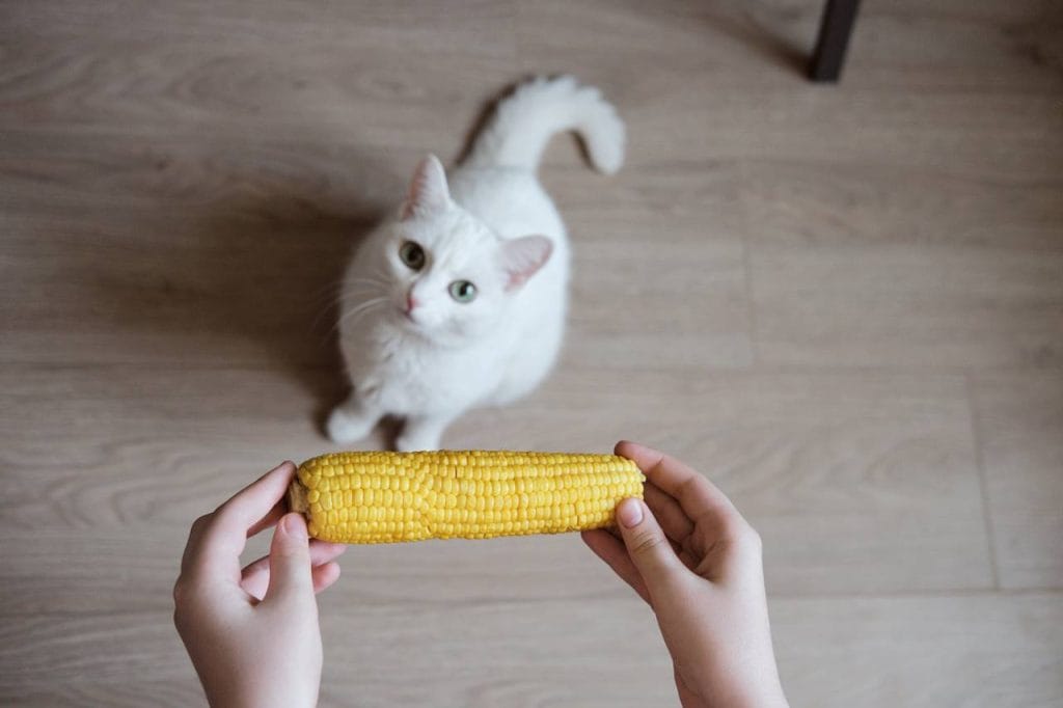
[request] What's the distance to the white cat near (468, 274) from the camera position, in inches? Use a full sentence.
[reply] The estimated depth of the white cat near (468, 274) from the camera is 30.1 inches.
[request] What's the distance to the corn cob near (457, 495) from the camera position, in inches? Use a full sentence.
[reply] The estimated depth of the corn cob near (457, 495) from the camera is 25.8 inches.
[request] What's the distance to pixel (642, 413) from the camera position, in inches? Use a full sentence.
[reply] The estimated depth of pixel (642, 413) from the camera is 37.5 inches.
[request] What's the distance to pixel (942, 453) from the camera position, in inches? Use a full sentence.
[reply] The estimated depth of pixel (942, 453) from the camera is 38.3 inches.
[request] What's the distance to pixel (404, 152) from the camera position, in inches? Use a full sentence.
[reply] The estimated depth of pixel (404, 152) from the camera is 39.0 inches.
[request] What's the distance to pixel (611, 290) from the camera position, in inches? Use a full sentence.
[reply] The estimated depth of pixel (611, 290) from the camera is 38.7 inches.
